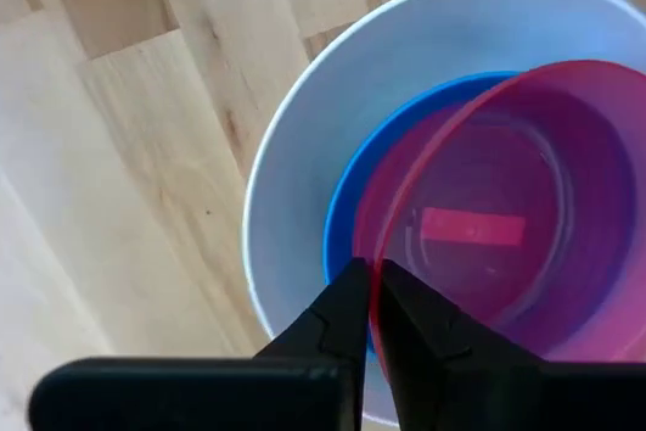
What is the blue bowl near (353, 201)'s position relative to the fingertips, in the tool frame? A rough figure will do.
left: 1 centimeter, up: 2 centimeters and forward: 3 centimeters
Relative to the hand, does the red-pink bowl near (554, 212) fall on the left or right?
right
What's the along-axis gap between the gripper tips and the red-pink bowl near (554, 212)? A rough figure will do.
4 centimeters
